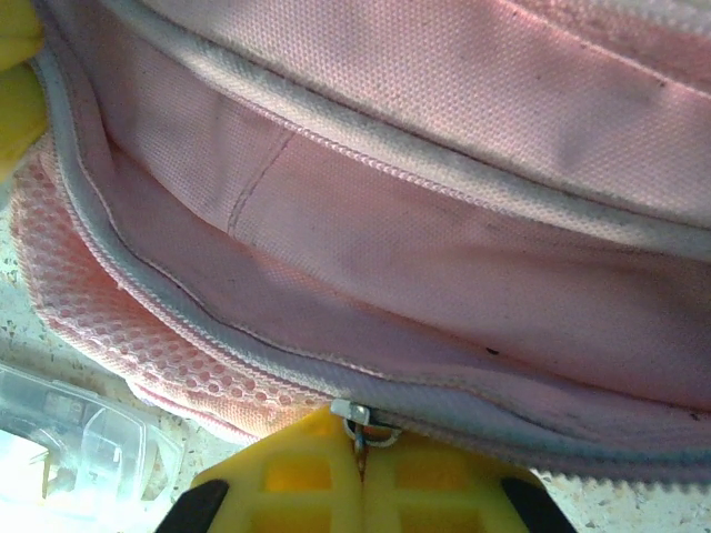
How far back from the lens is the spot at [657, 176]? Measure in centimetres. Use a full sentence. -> In camera coordinates, the spot at [657, 176] has a depth of 7.5 cm.
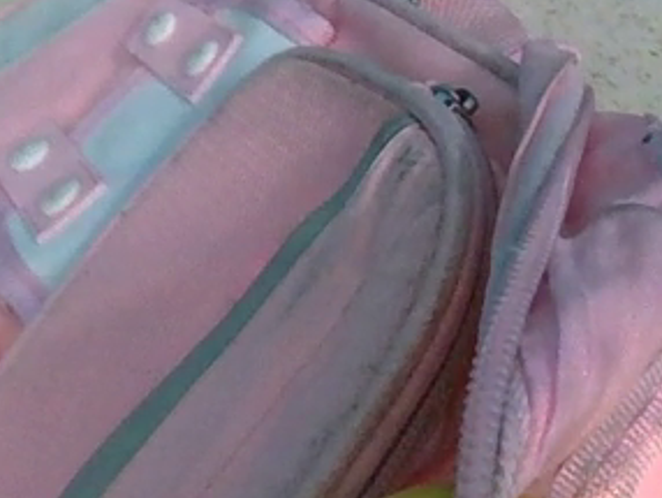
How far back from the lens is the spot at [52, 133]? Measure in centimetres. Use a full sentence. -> In camera coordinates, the spot at [52, 133] has a depth of 35.7 cm.
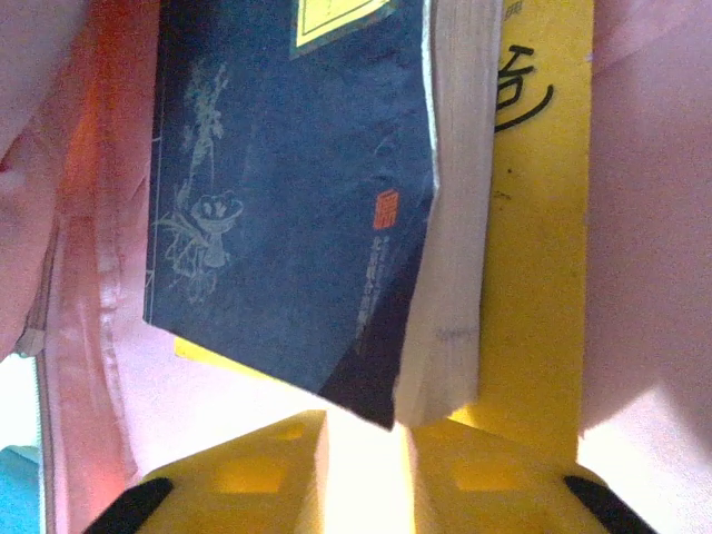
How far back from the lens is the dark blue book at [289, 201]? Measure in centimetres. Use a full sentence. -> In camera coordinates, the dark blue book at [289, 201] has a depth of 10.0 cm.
